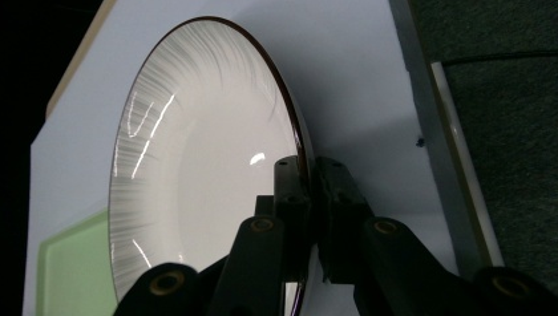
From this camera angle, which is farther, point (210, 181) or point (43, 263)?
point (43, 263)

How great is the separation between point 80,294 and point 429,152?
1.393ft

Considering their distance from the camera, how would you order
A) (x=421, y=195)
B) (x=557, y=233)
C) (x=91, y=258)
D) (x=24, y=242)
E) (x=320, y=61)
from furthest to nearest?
(x=24, y=242) > (x=557, y=233) > (x=91, y=258) > (x=320, y=61) > (x=421, y=195)

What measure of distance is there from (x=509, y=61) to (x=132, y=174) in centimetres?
73.8

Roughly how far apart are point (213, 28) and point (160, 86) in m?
0.068

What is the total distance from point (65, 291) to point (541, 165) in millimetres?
845

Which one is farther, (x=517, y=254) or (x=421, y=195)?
(x=517, y=254)

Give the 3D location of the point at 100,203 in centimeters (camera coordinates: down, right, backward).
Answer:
(5.1, -19.9, -31.9)

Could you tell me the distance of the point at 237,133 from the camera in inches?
6.26

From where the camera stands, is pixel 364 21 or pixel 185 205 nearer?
pixel 364 21

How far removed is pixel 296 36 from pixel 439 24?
72.4 centimetres

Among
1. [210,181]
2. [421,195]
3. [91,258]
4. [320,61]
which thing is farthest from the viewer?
[91,258]

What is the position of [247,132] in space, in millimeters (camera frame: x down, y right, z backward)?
(-13, -16, -151)

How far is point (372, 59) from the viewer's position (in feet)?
0.360

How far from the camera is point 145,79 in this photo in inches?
7.12

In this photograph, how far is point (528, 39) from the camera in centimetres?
58.1

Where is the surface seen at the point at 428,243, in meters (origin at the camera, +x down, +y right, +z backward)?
(0.028, 0.049, -0.094)

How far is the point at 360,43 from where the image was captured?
11.4 cm

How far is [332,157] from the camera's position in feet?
0.394

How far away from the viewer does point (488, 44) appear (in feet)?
2.052

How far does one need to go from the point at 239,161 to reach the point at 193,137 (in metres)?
0.047

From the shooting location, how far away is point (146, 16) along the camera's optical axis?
0.832 feet

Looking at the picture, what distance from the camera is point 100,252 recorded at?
303 mm
